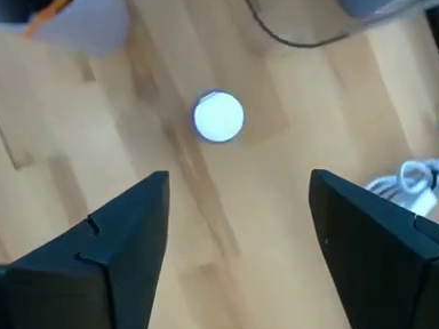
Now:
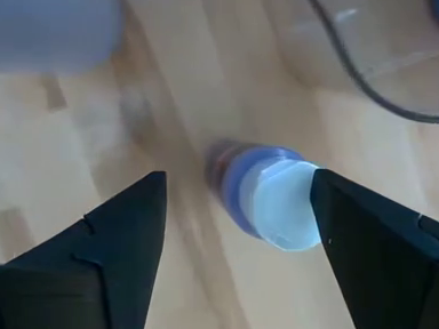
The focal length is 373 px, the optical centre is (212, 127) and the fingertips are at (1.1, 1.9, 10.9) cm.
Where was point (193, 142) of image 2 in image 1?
[184, 99]
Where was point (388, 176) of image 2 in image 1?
[319, 115]
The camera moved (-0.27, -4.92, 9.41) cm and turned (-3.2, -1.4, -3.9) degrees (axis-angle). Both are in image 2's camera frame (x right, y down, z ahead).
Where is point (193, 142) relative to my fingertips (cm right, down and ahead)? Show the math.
Same point in image 1: (184, 99)
Lens distortion: small
Without the rotation = (184, 99) rotated by (3.2, 1.4, 3.9) degrees = (196, 76)
Shift in y = 76 - 142 = -66 px
Pixels from centre = 76 - 127 = -51 px
Depth = (focal length * move down - pixels from centre * move ahead) / shift = (373 * (-4.92) - (-51) * 9.41) / (-66) = (-1835.16 - (-479.91)) / (-66) = -1355.25 / (-66) = 20.5 cm
Right of the camera = (x - centre x) * depth / focal length = (193 - 212) * 20.5 / 373 = -1.0 cm
Down from the camera = (y - centre y) * depth / focal length = (142 - 127) * 20.5 / 373 = 0.8 cm
From the fingertips = (right, down, depth) - fingertips = (-1.0, 0.8, 20.5) - (1.1, 1.9, 10.9) = (-2.1, -1.1, 9.6) cm
Between the fingers? no
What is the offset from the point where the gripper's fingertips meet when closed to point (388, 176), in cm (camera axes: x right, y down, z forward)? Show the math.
Same point in image 1: (319, 115)
Lens distortion: small
Without the rotation = (319, 115) rotated by (3.2, 1.4, 3.9) degrees = (331, 102)
Shift in y = 102 - 176 = -74 px
Pixels from centre = 102 - 127 = -25 px
Depth = (focal length * move down - pixels from centre * move ahead) / shift = (373 * (-4.92) - (-25) * 9.41) / (-74) = (-1835.16 - (-235.25)) / (-74) = -1599.91 / (-74) = 21.6 cm
Right of the camera = (x - centre x) * depth / focal length = (388 - 212) * 21.6 / 373 = 10.2 cm
Down from the camera = (y - centre y) * depth / focal length = (176 - 127) * 21.6 / 373 = 2.8 cm
From the fingertips = (right, down, depth) - fingertips = (10.2, 2.8, 21.6) - (1.1, 1.9, 10.9) = (9.1, 0.9, 10.7) cm
Between the fingers? no
